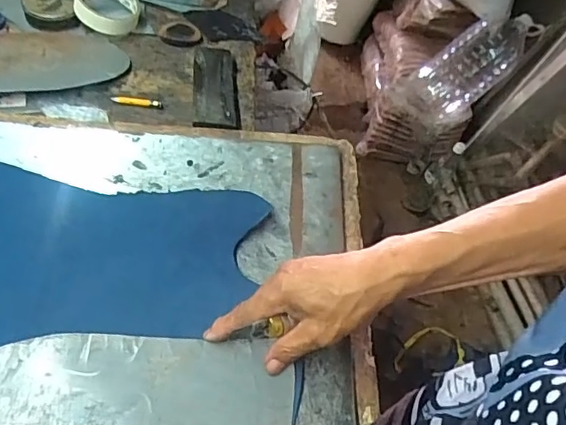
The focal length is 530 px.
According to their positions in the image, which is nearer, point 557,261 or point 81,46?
point 557,261

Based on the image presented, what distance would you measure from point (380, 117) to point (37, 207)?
1420 mm

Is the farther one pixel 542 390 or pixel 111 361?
pixel 111 361

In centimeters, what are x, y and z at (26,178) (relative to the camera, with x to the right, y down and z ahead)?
(-25.1, -3.3, 51.4)

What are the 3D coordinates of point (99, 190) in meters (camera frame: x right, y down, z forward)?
(-0.189, -0.023, 0.542)

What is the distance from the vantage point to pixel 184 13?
0.800 m

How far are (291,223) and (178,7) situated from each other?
0.463m

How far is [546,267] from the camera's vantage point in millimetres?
404

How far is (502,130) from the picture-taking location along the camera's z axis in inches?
70.65

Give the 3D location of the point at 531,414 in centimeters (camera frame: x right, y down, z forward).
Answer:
(13.8, 11.2, 30.1)

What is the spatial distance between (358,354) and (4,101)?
19.14 inches

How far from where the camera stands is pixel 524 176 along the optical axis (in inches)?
67.97

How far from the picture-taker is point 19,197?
20.12 inches

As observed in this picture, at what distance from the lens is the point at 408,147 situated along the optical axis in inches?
71.21

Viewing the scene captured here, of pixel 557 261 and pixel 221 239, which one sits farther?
pixel 221 239

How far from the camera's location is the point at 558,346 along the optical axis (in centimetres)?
34.0

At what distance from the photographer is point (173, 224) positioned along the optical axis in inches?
20.58

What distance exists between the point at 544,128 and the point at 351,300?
1.663 m

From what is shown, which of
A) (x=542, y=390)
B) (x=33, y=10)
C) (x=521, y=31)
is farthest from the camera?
(x=521, y=31)

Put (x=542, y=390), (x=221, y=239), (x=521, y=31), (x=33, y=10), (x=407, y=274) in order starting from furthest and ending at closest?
(x=521, y=31) → (x=33, y=10) → (x=221, y=239) → (x=407, y=274) → (x=542, y=390)

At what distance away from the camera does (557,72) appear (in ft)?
5.458

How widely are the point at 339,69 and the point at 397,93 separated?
41.2cm

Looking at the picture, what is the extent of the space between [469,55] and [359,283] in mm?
1491
